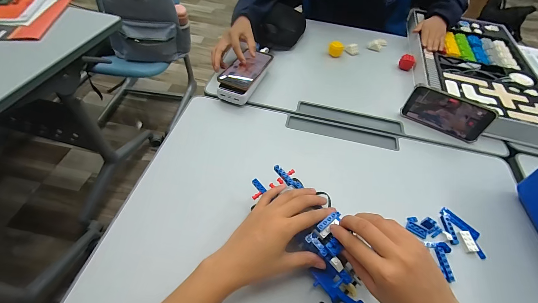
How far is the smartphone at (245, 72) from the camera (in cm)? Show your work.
Edge pixels: (217, 80), (272, 56)
True size across the line of sight ~ 14.2 cm
Apparent size = sqrt((272 - 217)**2 + (80 - 56)**2) = 60 px
Focal length ~ 250 px
Distance = focal length * true size / apparent size = 250 * 14.2 / 60 = 59.2 cm
